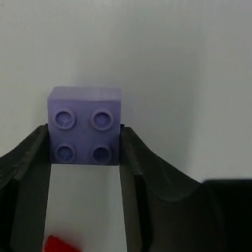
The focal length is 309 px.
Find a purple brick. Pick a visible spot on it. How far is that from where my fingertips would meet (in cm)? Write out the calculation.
Where the fingertips would meet: pixel (85, 135), depth ≈ 14.9 cm
Purple brick: pixel (85, 126), depth ≈ 13.1 cm
Ahead = object depth − fingertip depth = 13.1 − 14.9 = -1.8 cm
Right of the fingertips ≈ 0.1 cm
Down from the fingertips ≈ -0.6 cm
Total distance = √(ahead² + right² + down²) = √((-1.8)² + 0.1² + (-0.6)²) = 1.9 cm
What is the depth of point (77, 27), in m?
0.153
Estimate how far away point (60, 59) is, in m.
0.158
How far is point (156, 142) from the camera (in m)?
0.165
